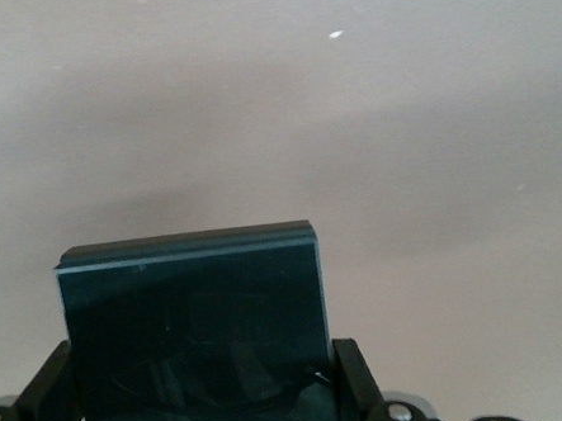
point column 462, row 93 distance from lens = 10.4 inches.
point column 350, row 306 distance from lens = 12.1 inches.
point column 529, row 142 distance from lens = 10.9 inches.
